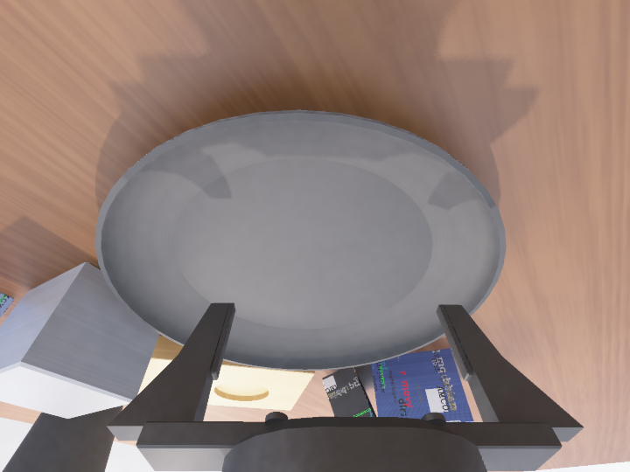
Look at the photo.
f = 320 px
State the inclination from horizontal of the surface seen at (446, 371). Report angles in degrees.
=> 90
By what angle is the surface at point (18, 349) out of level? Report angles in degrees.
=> 90
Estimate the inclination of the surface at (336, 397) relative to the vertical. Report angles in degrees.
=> 0
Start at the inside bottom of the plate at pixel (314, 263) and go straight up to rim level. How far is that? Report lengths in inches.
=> 0.7
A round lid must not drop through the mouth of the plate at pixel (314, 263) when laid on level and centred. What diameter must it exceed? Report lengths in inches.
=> 6.9
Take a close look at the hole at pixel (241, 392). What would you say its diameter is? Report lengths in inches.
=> 1.7
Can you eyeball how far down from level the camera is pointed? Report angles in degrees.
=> 45
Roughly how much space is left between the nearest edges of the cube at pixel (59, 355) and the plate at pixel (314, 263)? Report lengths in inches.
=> 0.2
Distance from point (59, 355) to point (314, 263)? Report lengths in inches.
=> 4.7
